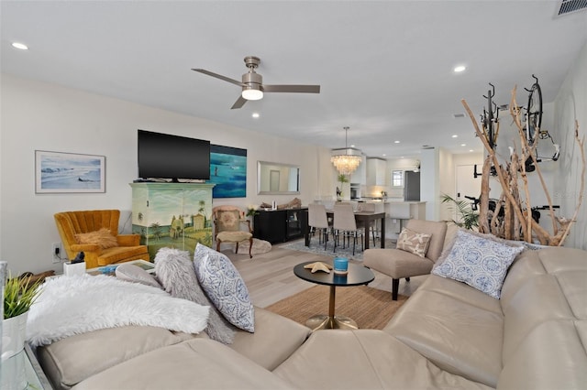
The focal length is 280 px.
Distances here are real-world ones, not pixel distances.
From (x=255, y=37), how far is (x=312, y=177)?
585 centimetres

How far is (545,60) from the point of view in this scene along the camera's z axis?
8.98 ft

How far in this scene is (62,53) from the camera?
2654 millimetres

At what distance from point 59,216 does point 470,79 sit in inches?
195

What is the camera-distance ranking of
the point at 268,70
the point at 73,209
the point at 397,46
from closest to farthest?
the point at 397,46 < the point at 268,70 < the point at 73,209

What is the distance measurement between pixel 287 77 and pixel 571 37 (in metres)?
2.50

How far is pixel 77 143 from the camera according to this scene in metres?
3.67

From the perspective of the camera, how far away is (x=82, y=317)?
928 mm

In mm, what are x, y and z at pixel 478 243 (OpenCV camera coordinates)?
(1583, 412, 2396)

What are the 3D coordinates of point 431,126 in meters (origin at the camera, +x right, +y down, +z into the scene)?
(2.68, -1.33, 5.43)

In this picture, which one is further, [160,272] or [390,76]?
[390,76]

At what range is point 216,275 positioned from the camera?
1521mm

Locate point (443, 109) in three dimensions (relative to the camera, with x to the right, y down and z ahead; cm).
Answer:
(230, -132, 429)

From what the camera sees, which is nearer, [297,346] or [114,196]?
[297,346]

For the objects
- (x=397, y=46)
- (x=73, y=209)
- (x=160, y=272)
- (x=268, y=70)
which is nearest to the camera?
(x=160, y=272)

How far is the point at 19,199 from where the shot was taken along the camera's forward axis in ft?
10.7

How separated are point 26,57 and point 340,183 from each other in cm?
780

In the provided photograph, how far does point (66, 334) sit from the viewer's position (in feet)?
2.90

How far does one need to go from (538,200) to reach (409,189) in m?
6.42

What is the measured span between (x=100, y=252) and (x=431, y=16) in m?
3.94

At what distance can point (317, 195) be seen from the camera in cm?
822

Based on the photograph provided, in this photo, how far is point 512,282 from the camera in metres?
1.96

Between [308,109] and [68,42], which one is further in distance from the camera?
[308,109]
